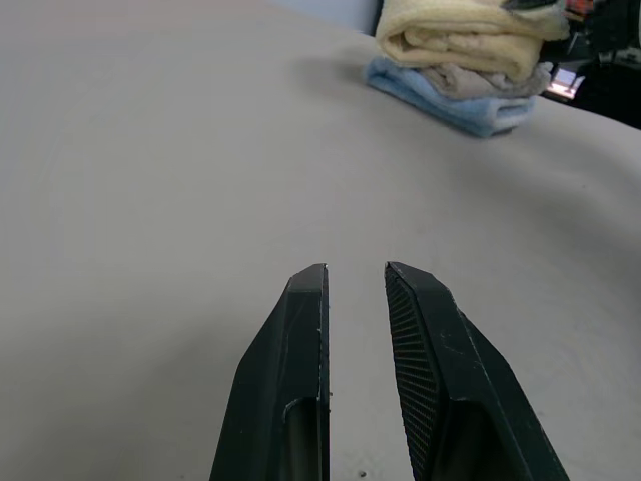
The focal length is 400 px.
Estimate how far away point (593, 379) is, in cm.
18.1
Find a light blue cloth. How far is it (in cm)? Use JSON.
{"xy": [484, 117], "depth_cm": 36.8}
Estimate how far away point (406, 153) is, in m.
0.324
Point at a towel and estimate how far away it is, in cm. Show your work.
Position in the image: (455, 82)
Edges: (430, 82), (549, 81)
Size in the image = sqrt((549 - 430)^2 + (82 - 81)^2) = 119 px
Physical size ≈ 12.2 cm
Distance from the camera = focal length * physical size / size in the image = 400 * 12.2 / 119 = 41.0 cm
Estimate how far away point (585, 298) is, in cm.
22.5
